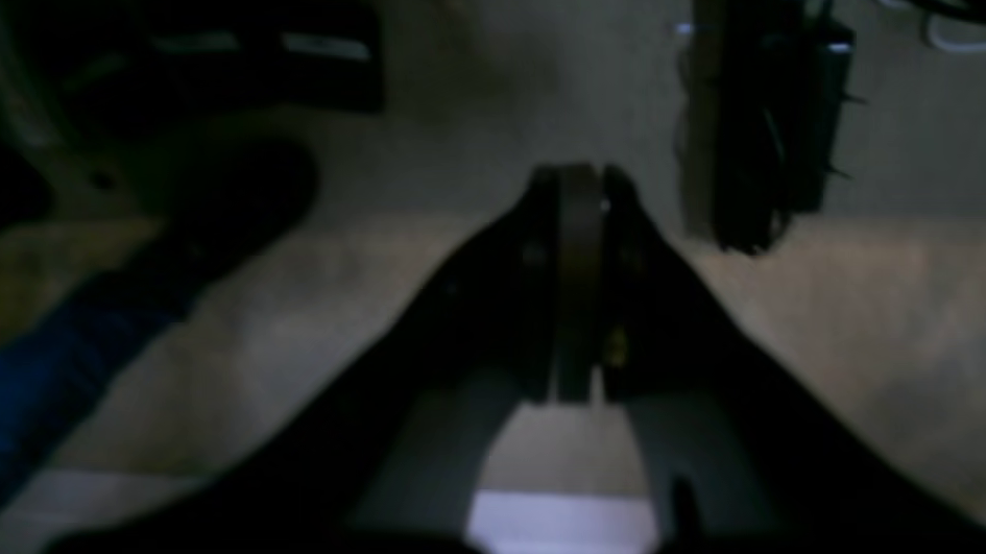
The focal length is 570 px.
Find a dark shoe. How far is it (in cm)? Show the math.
Location: (247, 211)
Endpoints: (184, 272), (306, 150)
Apparent span = √((306 - 184)² + (272 - 150)²) = 173 px
Actual span ≈ 20.2 cm
Distance = focal length × actual span / apparent span = 570 × 20.2 / 173 = 66.6 cm
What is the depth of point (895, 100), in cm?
65.5
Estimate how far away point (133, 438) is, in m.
1.048
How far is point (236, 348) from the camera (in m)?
0.913
